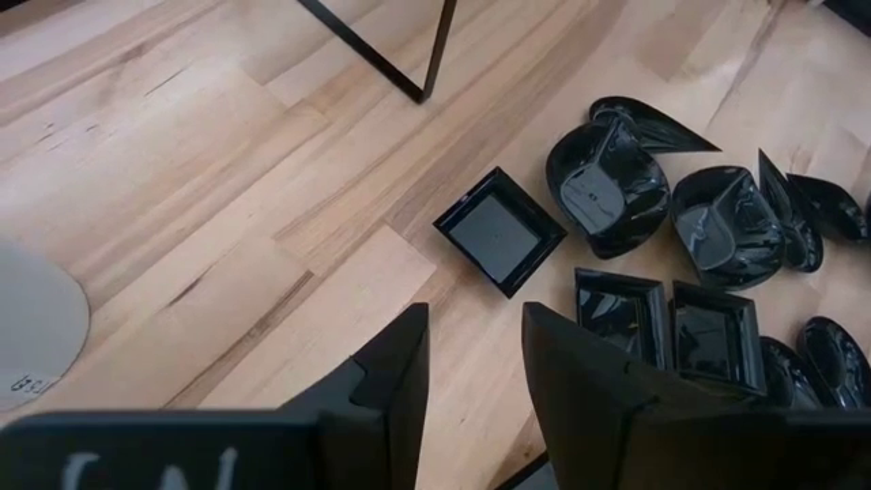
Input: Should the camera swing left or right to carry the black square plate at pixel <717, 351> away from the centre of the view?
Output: left
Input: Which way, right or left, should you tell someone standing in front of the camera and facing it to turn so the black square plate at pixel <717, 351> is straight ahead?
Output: left
